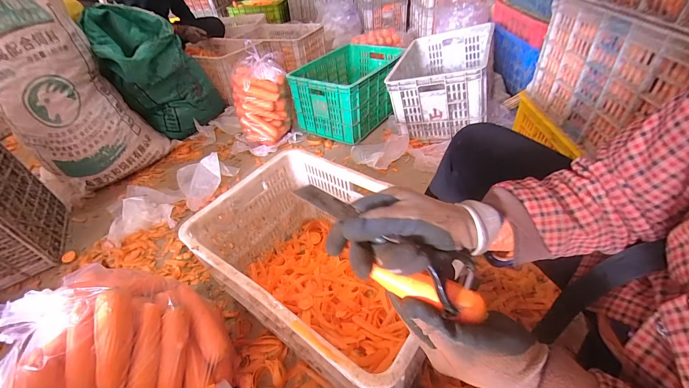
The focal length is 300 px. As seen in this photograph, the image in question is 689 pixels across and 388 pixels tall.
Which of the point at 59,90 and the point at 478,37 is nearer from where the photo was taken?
the point at 59,90

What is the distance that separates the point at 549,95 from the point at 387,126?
26.09 inches

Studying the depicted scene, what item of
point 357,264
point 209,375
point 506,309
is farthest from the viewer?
point 506,309

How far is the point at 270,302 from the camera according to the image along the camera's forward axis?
478 mm

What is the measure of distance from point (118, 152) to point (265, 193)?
0.800m

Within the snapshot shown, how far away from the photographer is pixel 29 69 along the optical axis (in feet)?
3.087

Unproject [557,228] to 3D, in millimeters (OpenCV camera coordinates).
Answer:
(214, 34, 297)

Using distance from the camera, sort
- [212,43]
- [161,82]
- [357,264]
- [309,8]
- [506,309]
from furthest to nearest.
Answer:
[309,8] → [212,43] → [161,82] → [506,309] → [357,264]

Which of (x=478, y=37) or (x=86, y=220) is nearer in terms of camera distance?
(x=86, y=220)

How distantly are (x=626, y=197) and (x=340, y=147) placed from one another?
102.9cm

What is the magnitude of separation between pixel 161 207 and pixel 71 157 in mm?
404

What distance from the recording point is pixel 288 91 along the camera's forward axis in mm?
1283

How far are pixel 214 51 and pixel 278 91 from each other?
1.024 metres

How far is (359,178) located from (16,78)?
3.773 feet

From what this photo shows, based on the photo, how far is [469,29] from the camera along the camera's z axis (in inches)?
50.84

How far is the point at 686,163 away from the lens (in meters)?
0.240

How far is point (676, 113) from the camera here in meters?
0.241

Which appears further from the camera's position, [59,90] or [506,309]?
[59,90]

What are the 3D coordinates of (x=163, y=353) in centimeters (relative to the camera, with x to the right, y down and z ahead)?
(-33.3, 29.4, 54.5)

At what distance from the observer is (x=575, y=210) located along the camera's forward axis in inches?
12.02

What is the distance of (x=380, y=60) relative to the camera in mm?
1483

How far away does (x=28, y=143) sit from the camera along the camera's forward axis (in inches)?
40.71

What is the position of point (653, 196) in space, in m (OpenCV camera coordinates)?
(0.280, 0.002, 0.267)
